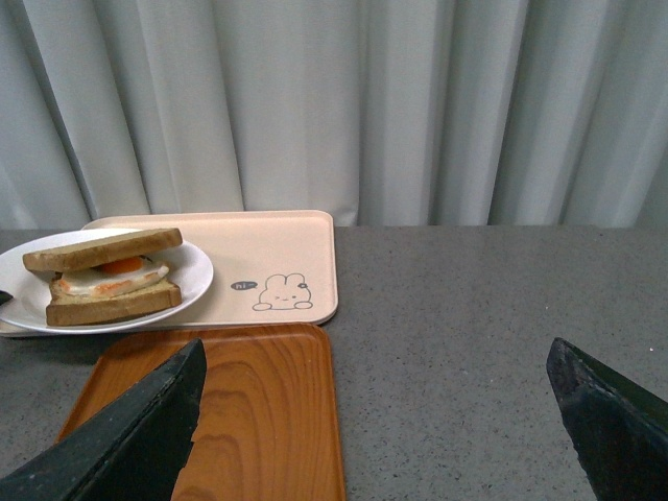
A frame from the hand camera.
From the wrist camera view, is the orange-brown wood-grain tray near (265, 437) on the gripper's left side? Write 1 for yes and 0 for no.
1
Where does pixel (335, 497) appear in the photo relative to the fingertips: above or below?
below
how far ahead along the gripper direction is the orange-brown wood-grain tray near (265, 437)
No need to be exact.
14 cm
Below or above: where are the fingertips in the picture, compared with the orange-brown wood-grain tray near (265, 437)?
above
